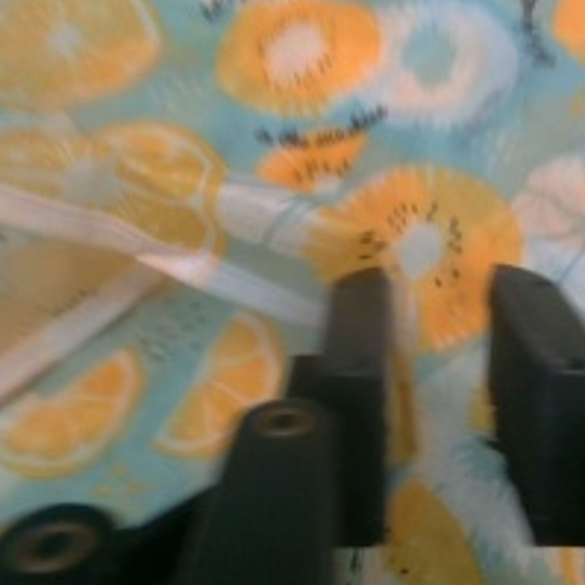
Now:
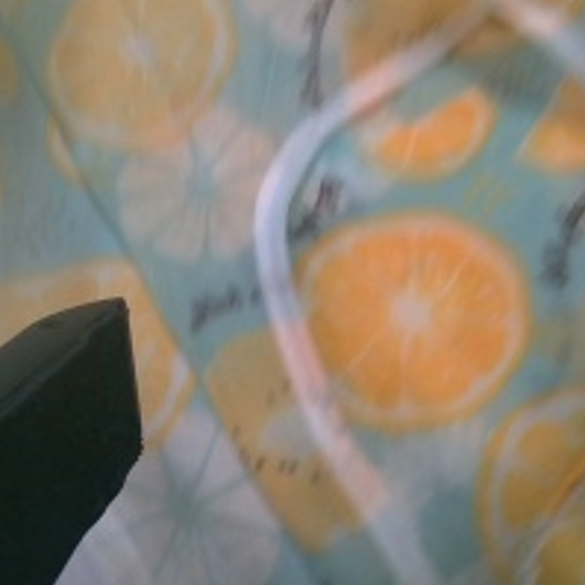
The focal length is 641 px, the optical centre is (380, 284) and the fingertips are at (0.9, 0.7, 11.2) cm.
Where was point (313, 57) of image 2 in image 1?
out of view
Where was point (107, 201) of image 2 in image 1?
out of view
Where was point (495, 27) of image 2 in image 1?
[166, 285]
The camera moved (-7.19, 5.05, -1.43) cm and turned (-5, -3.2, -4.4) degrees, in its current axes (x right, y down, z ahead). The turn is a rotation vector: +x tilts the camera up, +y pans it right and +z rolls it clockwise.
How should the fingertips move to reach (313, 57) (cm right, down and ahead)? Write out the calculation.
In image 1: out of view, so can't triangulate
Depth ≈ 17.5 cm
Right of the camera = (x - centre x) * depth / focal length = (313 - 380) * 17.5 / 641 = -1.8 cm
Down from the camera = (y - centre y) * depth / focal length = (57 - 284) * 17.5 / 641 = -6.2 cm
Offset = (right, down, depth) - fingertips = (-1.8, -6.2, 17.5) - (0.9, 0.7, 11.2) = (-2.7, -6.9, 6.3) cm
Is that point where the fingertips would close? no
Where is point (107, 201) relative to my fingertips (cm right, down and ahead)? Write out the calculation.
In image 1: out of view, so can't triangulate
Depth ≈ 16.3 cm
Right of the camera = (x - centre x) * depth / focal length = (107 - 380) * 16.3 / 641 = -6.9 cm
Down from the camera = (y - centre y) * depth / focal length = (201 - 284) * 16.3 / 641 = -2.1 cm
Offset = (right, down, depth) - fingertips = (-6.9, -2.1, 16.3) - (0.9, 0.7, 11.2) = (-7.8, -2.8, 5.1) cm
Is that point where the fingertips would close? no
